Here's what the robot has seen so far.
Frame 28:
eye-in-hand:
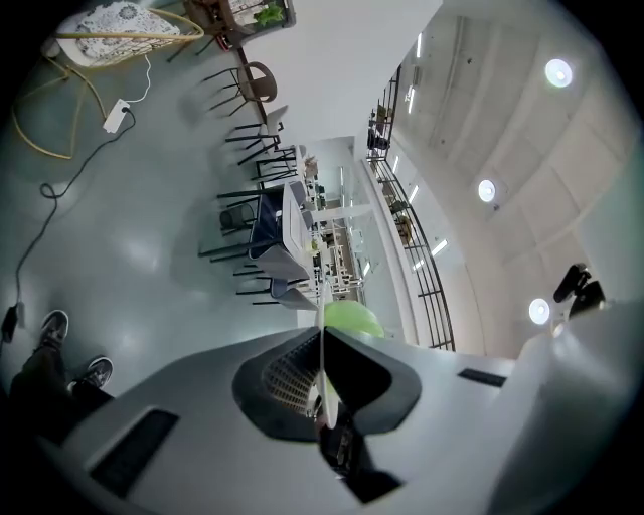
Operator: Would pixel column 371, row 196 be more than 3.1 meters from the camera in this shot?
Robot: yes
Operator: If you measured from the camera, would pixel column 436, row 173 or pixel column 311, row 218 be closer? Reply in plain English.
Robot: Between pixel column 311, row 218 and pixel column 436, row 173, the nearer to the camera turns out to be pixel column 311, row 218.
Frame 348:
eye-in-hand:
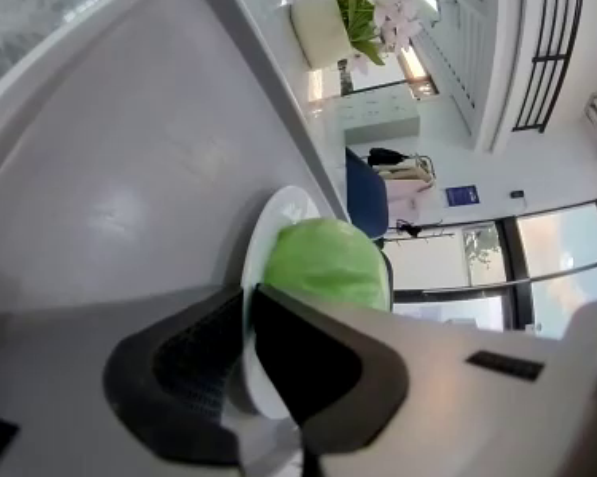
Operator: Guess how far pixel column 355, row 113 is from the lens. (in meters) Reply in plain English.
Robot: Pixel column 355, row 113 appears at a camera distance of 3.70 meters.
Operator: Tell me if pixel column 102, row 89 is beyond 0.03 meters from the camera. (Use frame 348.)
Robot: yes
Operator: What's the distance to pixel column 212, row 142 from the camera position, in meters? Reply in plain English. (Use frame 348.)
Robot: Pixel column 212, row 142 has a depth from the camera of 0.10 meters.
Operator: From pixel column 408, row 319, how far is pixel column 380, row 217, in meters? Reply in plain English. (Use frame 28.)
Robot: The real-world distance between pixel column 408, row 319 and pixel column 380, row 217 is approximately 2.70 meters.
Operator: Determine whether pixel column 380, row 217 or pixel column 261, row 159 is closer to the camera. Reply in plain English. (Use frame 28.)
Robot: Looking at pixel column 380, row 217 and pixel column 261, row 159, what sits nearer the lens is pixel column 261, row 159.
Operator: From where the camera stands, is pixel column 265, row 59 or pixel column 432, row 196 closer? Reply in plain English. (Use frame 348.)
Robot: Looking at pixel column 265, row 59 and pixel column 432, row 196, the camera sits closer to pixel column 265, row 59.
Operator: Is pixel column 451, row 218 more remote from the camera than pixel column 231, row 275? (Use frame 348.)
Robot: yes
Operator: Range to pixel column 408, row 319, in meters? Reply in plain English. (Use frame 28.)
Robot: The camera is separated from pixel column 408, row 319 by 2.93 meters.
